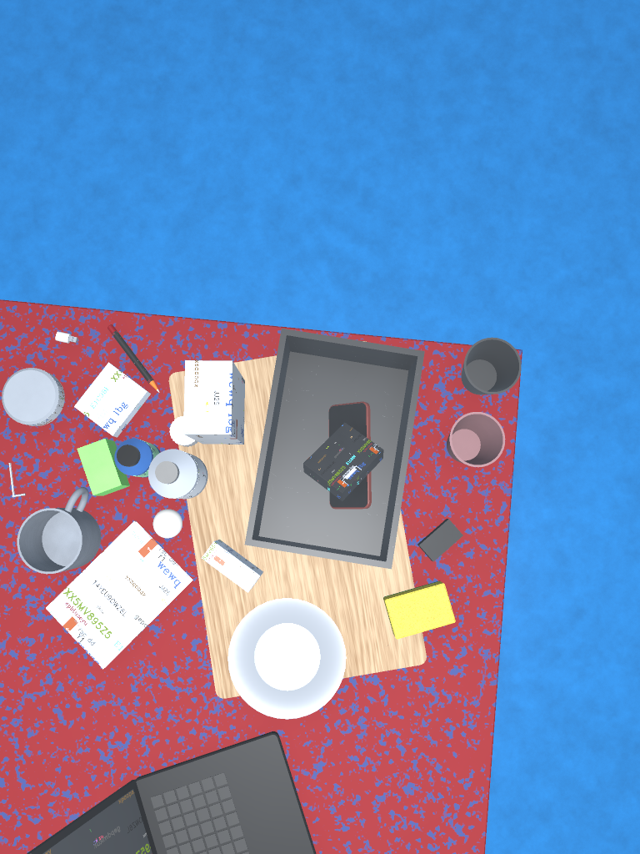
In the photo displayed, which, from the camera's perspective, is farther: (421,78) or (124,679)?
(421,78)

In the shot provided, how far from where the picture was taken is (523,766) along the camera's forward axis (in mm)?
2051

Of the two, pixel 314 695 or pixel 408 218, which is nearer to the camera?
pixel 314 695

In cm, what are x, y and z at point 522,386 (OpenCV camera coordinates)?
(54.6, -10.9, 214.7)

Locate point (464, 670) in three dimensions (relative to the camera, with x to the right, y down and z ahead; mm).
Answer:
(213, 359, 1174)

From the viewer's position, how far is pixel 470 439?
1203mm

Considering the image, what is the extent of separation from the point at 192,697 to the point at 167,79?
174.9 centimetres

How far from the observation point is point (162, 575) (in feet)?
3.870

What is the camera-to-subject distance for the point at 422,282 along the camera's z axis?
7.139 feet

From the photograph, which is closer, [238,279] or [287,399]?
[287,399]

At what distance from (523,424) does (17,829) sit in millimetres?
1509

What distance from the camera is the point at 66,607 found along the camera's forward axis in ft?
3.856

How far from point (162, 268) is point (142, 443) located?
45.69 inches

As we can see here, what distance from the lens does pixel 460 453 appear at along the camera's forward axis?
120.1 centimetres

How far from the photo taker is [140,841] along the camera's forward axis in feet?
3.673

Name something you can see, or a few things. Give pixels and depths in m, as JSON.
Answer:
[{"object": "box", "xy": [232, 565], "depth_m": 1.124}, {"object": "plate", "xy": [287, 658], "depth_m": 1.172}]

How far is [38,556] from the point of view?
1.154 meters

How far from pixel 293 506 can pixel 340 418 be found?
0.516ft
